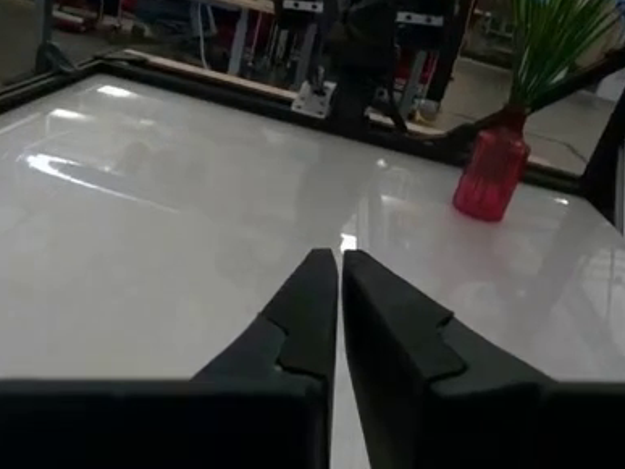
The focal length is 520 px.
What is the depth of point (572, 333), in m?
0.423
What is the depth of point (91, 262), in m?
0.368
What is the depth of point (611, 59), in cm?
66.7
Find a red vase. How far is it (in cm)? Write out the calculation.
Location: (488, 183)
Edges: (473, 217), (520, 108)
Apparent span = sqrt((520 - 473)^2 + (217 - 108)^2) = 119 px
Physical span ≈ 12.8 cm
Depth = focal length * physical span / apparent span = 520 * 12.8 / 119 = 55.9 cm
